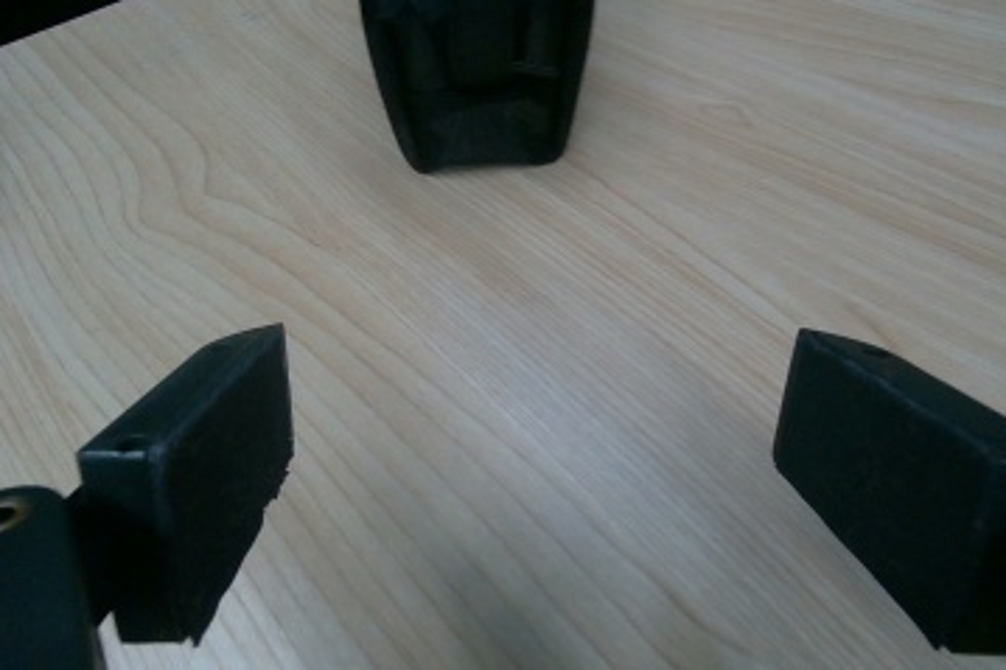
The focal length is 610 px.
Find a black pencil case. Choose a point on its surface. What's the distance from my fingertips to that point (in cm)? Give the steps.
Where the fingertips would meet: pixel (520, 379), depth ~ 11.2 cm
Black pencil case: pixel (480, 82), depth ~ 19.3 cm
Ahead = object depth - fingertip depth = 19.3 - 11.2 = 8.1 cm
Right of the fingertips ~ -0.6 cm
Down from the fingertips ~ -8.8 cm
Distance = sqrt(ahead**2 + right**2 + down**2) = sqrt(8.1**2 + (-0.6)**2 + (-8.8)**2) = 12.0 cm
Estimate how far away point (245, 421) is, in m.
0.08
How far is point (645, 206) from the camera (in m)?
0.20
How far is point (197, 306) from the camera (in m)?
0.19
